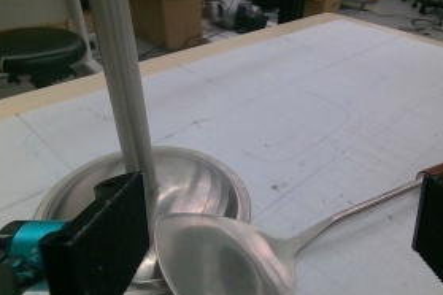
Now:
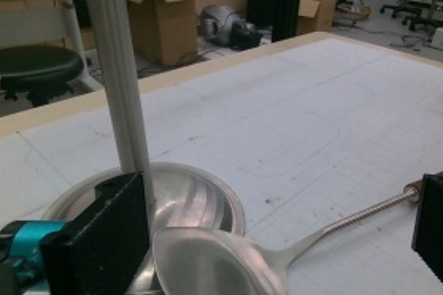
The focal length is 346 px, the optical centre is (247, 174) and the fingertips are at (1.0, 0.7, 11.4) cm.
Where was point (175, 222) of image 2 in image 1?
[178, 208]
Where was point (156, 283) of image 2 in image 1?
[158, 271]
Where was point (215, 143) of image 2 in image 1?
[219, 127]
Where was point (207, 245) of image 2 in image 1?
[211, 232]
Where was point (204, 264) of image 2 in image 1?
[207, 252]
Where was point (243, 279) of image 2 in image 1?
[249, 269]
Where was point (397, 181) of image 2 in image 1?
[409, 168]
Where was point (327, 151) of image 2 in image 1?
[336, 136]
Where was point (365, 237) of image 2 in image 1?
[376, 225]
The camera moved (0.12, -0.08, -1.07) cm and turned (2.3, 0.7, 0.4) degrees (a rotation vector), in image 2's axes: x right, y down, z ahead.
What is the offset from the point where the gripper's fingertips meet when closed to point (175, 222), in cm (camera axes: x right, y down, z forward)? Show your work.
Same point in image 1: (178, 208)
Lens distortion: small
Without the rotation = (178, 208) rotated by (-2.3, -0.7, -0.4) degrees = (174, 223)
Shift in x = 174 - 175 = -1 px, too small to triangulate
Depth ≈ 24.9 cm
Right of the camera = (x - centre x) * depth / focal length = (175 - 247) * 24.9 / 346 = -5.2 cm
Down from the camera = (y - centre y) * depth / focal length = (222 - 174) * 24.9 / 346 = 3.5 cm
Offset = (right, down, depth) - fingertips = (-5.2, 3.5, 24.9) - (1.0, 0.7, 11.4) = (-6.2, 2.8, 13.5) cm
Between the fingers? no
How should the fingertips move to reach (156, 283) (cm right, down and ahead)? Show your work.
Same point in image 1: (158, 271)
Lens distortion: small
Without the rotation = (158, 271) rotated by (-2.3, -0.7, -0.4) degrees = (153, 287)
Shift in y = 287 - 283 = 4 px, too small to triangulate
Depth ≈ 20.8 cm
Right of the camera = (x - centre x) * depth / focal length = (156 - 247) * 20.8 / 346 = -5.5 cm
Down from the camera = (y - centre y) * depth / focal length = (283 - 174) * 20.8 / 346 = 6.6 cm
Offset = (right, down, depth) - fingertips = (-5.5, 6.6, 20.8) - (1.0, 0.7, 11.4) = (-6.5, 5.9, 9.4) cm
Between the fingers? no
